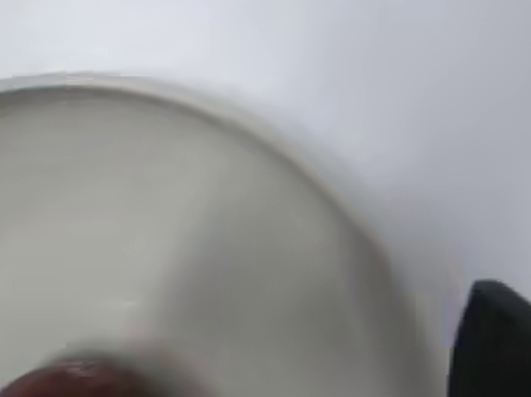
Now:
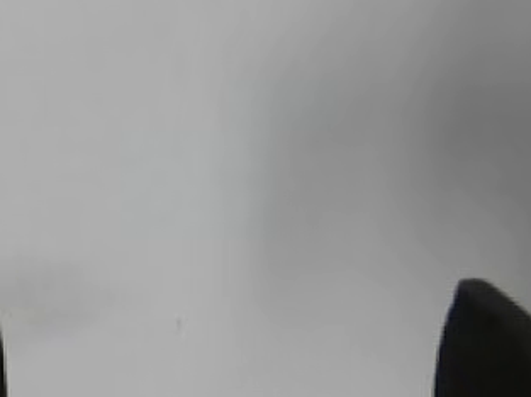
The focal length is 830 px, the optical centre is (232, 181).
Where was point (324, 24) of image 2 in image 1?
out of view
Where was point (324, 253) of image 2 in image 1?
out of view
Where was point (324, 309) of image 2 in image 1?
out of view
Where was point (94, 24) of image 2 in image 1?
out of view
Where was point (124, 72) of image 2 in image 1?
out of view
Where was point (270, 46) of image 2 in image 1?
out of view
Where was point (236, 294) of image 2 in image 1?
out of view
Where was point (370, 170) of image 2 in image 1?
out of view
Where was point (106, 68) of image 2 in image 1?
out of view
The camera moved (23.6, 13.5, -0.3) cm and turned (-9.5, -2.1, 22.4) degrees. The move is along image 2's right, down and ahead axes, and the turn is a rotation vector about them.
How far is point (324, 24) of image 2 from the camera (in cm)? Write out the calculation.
Same point in image 1: out of view, so can't triangulate
Depth ≈ 26.6 cm
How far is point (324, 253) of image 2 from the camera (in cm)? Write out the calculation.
Same point in image 1: out of view, so can't triangulate
Depth ≈ 29.1 cm
